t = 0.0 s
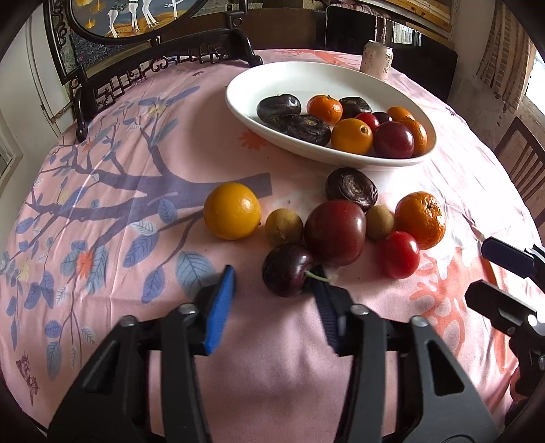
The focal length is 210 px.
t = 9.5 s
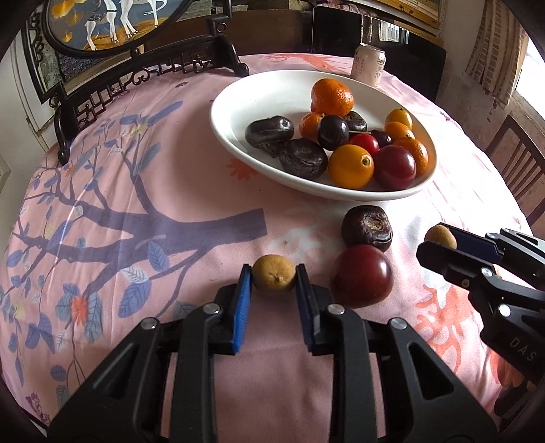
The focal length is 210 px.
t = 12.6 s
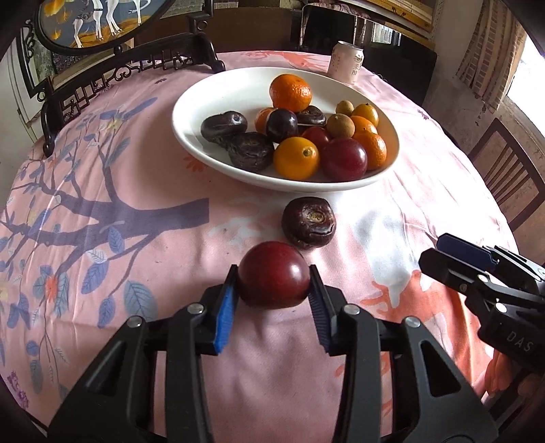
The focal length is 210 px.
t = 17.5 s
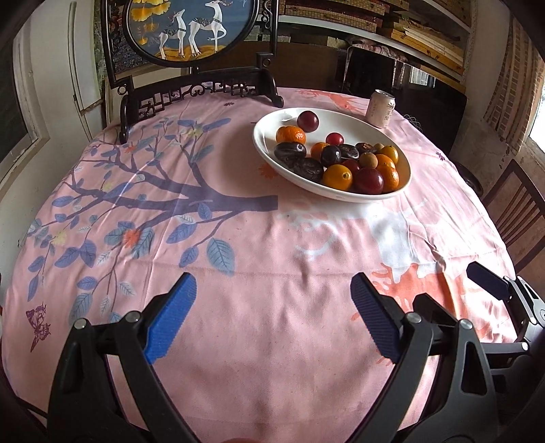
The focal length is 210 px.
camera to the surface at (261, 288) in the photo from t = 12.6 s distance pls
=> approx. 96 mm
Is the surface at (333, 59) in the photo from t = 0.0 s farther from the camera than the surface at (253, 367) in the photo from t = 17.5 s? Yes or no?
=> yes
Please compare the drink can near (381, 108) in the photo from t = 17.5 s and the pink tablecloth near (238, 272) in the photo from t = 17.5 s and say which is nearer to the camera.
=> the pink tablecloth
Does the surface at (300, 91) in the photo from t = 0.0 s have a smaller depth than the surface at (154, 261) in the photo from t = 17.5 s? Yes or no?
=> no
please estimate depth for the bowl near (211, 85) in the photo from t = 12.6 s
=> approx. 231 mm
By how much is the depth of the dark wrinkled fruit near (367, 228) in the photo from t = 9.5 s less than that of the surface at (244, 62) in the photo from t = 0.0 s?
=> 243 mm
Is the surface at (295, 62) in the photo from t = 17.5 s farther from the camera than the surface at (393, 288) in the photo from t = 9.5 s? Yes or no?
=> yes
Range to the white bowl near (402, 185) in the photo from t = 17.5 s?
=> approx. 241 mm
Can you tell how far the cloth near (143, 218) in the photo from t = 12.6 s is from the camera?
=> approx. 149 mm
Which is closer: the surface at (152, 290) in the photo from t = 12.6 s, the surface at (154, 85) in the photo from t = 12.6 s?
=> the surface at (152, 290) in the photo from t = 12.6 s
